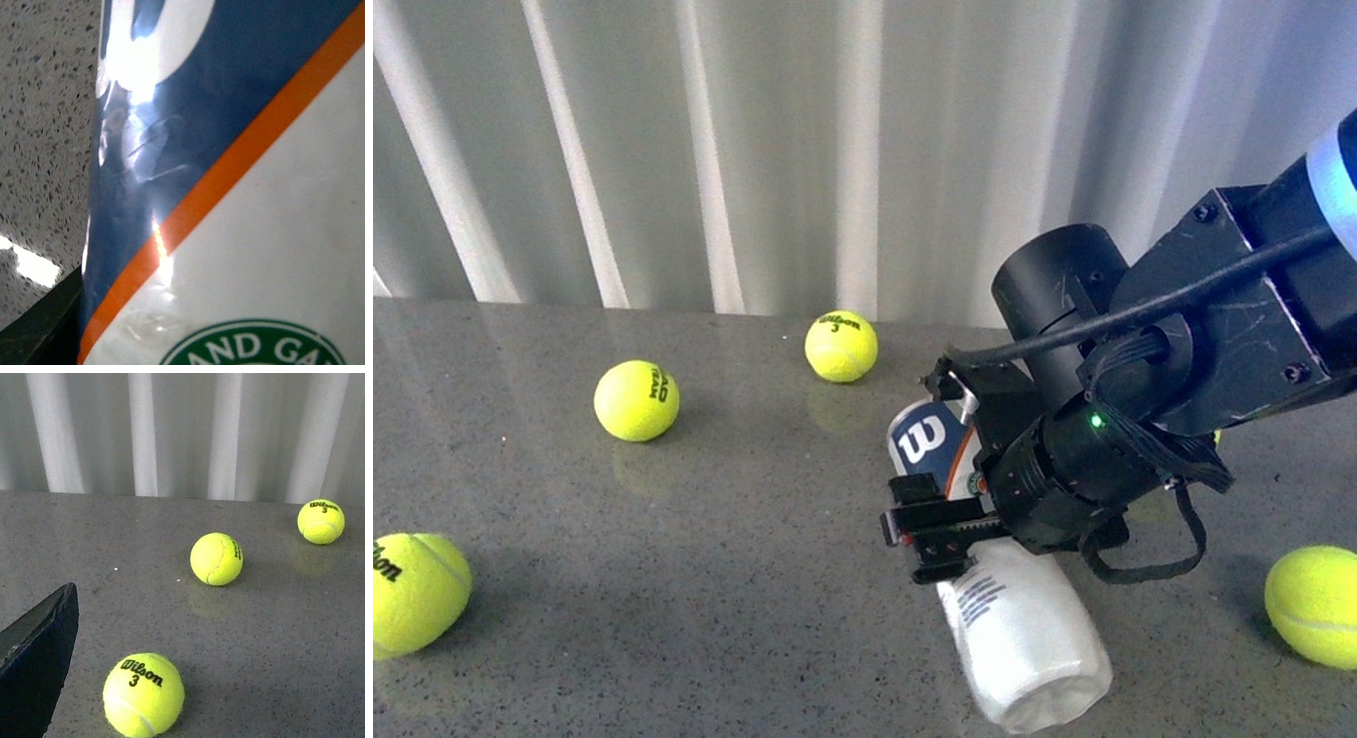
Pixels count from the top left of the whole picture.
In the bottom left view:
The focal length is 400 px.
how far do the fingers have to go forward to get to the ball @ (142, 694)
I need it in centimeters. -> About 12.2 cm, forward only.
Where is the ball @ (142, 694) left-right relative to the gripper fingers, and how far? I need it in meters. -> Just about 0.054 m to the left.
